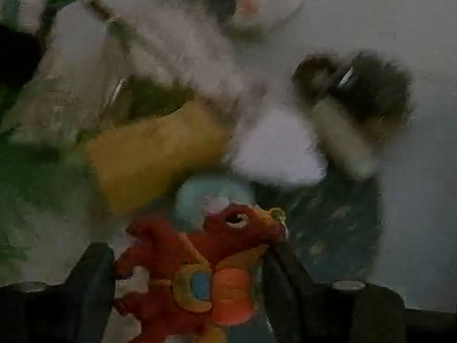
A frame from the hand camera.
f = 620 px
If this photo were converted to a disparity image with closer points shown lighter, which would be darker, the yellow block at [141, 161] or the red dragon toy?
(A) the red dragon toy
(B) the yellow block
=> B
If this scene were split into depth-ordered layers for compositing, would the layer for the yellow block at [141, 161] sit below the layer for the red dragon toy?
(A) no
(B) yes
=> B
